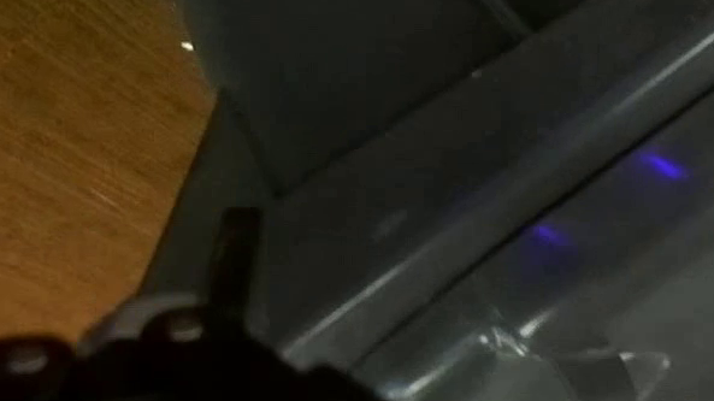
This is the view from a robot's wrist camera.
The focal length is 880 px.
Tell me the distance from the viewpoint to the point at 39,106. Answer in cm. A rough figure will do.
The camera is 134 cm from the point at 39,106.
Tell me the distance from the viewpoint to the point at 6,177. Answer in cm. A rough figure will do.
The camera is 142 cm from the point at 6,177.
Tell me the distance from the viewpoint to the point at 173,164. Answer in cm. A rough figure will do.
The camera is 157 cm from the point at 173,164.
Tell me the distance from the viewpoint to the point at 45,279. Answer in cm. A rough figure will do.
The camera is 166 cm from the point at 45,279.
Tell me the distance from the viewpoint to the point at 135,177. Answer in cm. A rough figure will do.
The camera is 156 cm from the point at 135,177.
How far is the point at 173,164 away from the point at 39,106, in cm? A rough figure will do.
Best guess: 29 cm.
